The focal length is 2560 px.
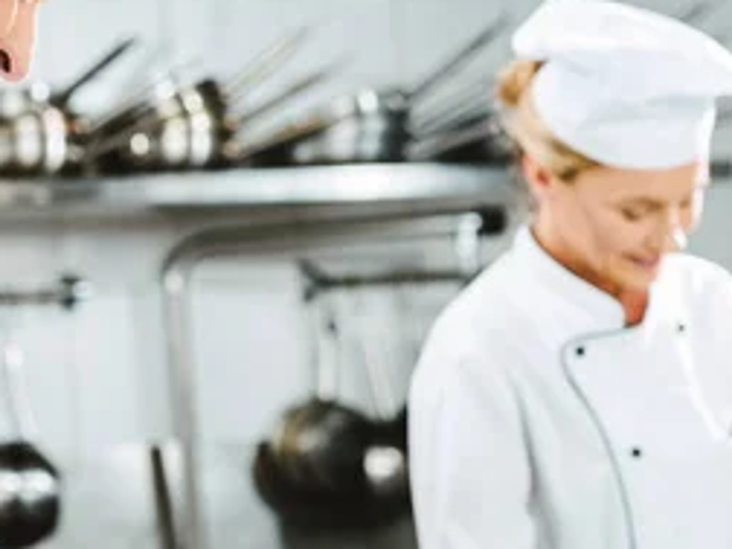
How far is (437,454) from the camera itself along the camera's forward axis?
3046 millimetres

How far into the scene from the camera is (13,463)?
172 inches

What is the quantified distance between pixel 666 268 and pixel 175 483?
5.02 feet

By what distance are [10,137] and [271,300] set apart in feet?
2.37

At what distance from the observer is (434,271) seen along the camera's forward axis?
4.86 metres

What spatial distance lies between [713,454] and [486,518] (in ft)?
1.29

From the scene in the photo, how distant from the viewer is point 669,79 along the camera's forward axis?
307cm

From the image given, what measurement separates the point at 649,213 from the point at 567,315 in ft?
0.52

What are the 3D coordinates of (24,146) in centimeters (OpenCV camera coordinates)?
(-57, -21, 427)

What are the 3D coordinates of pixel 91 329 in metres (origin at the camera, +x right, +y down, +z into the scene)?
(-0.50, 0.10, 4.67)

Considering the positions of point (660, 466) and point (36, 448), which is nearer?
point (660, 466)

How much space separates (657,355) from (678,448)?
0.12 m

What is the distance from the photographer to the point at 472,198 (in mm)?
4847

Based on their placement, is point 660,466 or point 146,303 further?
point 146,303

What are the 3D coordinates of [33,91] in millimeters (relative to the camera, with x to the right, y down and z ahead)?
(-570, -314, 4385)

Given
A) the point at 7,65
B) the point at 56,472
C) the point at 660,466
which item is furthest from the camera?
the point at 56,472

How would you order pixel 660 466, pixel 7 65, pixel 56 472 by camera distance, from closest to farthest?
pixel 7 65 → pixel 660 466 → pixel 56 472

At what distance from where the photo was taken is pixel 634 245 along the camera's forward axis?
3.18 metres

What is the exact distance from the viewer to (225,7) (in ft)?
15.8

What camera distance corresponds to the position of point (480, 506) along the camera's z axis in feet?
9.75

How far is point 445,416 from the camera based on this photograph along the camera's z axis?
3047 mm

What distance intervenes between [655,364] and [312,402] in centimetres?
158

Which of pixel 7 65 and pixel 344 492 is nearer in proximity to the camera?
pixel 7 65
